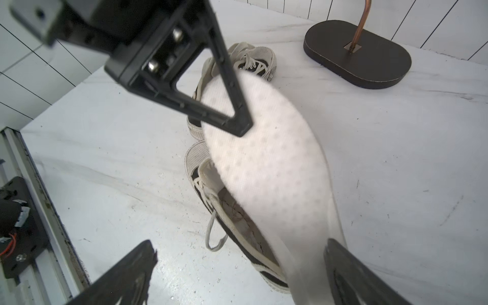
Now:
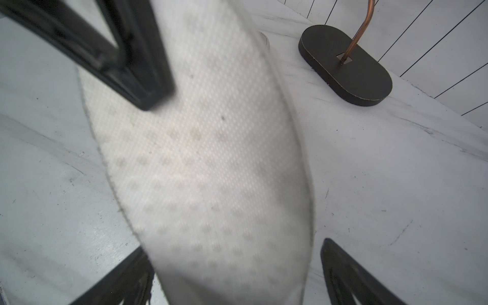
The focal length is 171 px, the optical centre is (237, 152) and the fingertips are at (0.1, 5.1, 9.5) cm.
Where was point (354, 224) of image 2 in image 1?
[394, 209]
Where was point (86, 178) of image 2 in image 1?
[143, 203]
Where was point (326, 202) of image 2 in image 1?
[358, 191]
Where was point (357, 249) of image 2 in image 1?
[402, 234]
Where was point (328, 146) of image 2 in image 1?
[351, 136]
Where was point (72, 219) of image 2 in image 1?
[138, 238]
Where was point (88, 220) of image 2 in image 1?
[150, 238]
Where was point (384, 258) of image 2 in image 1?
[434, 240]
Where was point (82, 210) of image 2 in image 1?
[144, 230]
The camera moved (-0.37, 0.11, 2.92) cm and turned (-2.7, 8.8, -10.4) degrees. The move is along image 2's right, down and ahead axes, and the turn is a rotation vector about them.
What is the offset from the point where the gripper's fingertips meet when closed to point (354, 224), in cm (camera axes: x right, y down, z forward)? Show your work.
Same point in image 1: (394, 209)
Lens distortion: small
With the camera's turn undone = (394, 209) rotated by (2.7, -8.8, 10.4) degrees = (339, 216)
Shift in x = 339 - 354 = -15 px
Pixels from centre = 339 - 237 = 102 px
Depth = (focal length * move right - pixels from centre * move ahead) / shift = (171 * (-0.37) - 102 * 2.92) / (-15) = (-63.27 - 297.84) / (-15) = -361.11 / (-15) = 24.1 cm
Right of the camera: about 16.6 cm
Down from the camera: about 9.5 cm
Offset = (right, down, depth) - fingertips = (16.6, 9.5, 24.1) - (0.1, 5.1, 9.5) = (16.5, 4.4, 14.6) cm
Between the fingers? no
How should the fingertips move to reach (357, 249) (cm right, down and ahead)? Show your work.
Same point in image 1: (402, 234)
Lens distortion: small, but non-square pixels can throw off triangulation
Estimated depth: about 23.6 cm
Right of the camera: about 16.6 cm
Down from the camera: about 12.5 cm
Offset = (right, down, depth) - fingertips = (16.6, 12.5, 23.6) - (0.1, 5.1, 9.5) = (16.5, 7.4, 14.1) cm
Between the fingers? no
